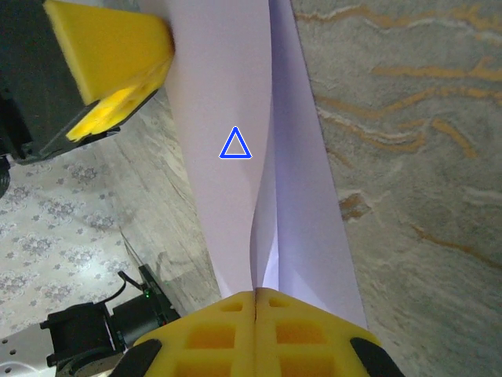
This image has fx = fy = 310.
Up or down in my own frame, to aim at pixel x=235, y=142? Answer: Up
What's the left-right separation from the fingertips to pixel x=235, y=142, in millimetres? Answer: 7 millimetres to the left
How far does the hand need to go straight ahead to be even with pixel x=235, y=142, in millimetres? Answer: 37 millimetres
